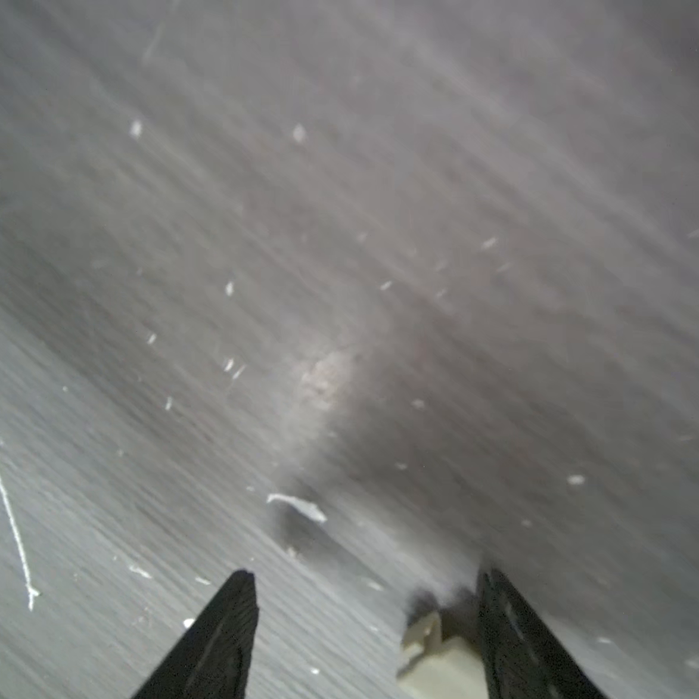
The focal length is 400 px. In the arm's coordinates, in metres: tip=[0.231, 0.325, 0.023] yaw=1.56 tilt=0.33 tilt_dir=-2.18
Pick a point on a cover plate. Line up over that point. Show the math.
Cover plate: pixel (432, 650)
Spot straight below the gripper: (373, 561)
Gap right in the picture ~ 0.016 m
Gap up in the picture ~ -0.019 m
Picture right, in the arm's axes = (cos(yaw), sin(yaw)) = (cos(1.56), sin(1.56)) = (0.011, 1.000)
Picture up, in the arm's axes = (-sin(yaw), cos(yaw)) = (-1.000, 0.011)
Move = gap right * picture right + gap up * picture up = 0.016 * (0.011, 1.000) + (-0.019) * (-1.000, 0.011) = (0.019, 0.016) m
Target = tip + move = (0.231, 0.325) + (0.019, 0.016) = (0.250, 0.341) m
Distance to move = sqrt(0.019**2 + 0.016**2) = 0.025 m
Lined up to begin with (within 0.02 m)? 0.025 >= 0.02, so no
